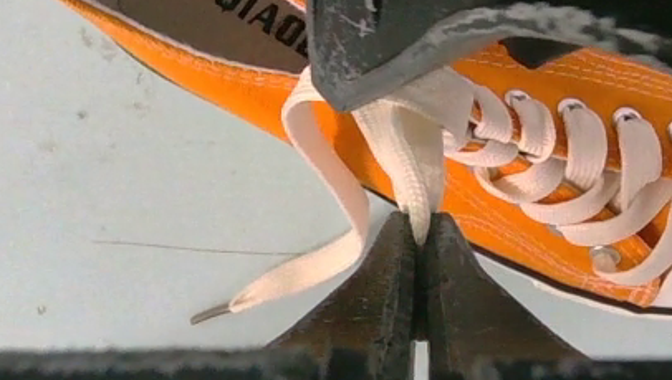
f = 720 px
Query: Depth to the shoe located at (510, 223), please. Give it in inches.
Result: Approximately 8.5 inches.
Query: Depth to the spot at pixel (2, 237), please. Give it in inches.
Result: Approximately 11.1 inches.
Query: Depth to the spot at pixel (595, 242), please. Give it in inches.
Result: Approximately 8.2 inches.
